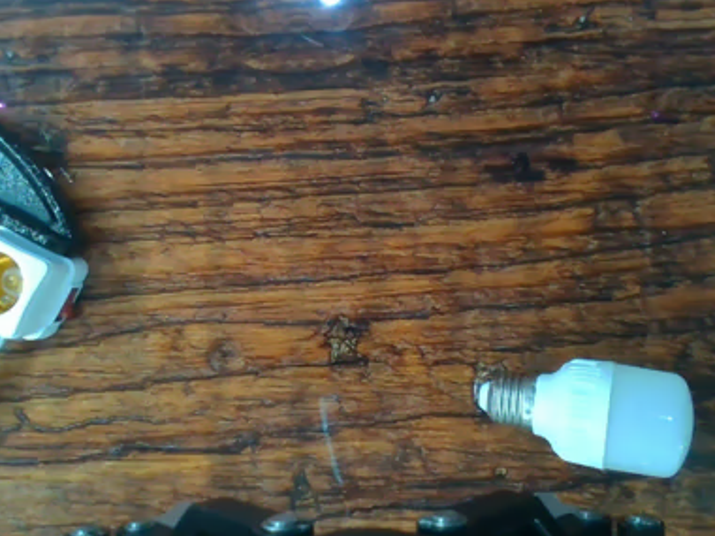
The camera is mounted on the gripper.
<question>Say the depth of point (621, 117). Measure in m. Just the number.</question>
<answer>0.424</answer>
<question>Along the viewing direction, how far away is point (123, 476) (m)? Just the number.</question>
<answer>0.427</answer>
<question>Depth to point (179, 352), please. Measure in m. Just the number.</question>
<answer>0.427</answer>
<question>Could you estimate how far point (298, 371) is from the camera (m)? Just the number.</question>
<answer>0.426</answer>
<question>How far off is point (510, 324) from point (621, 117) (m)? Just the number.</question>
<answer>0.118</answer>
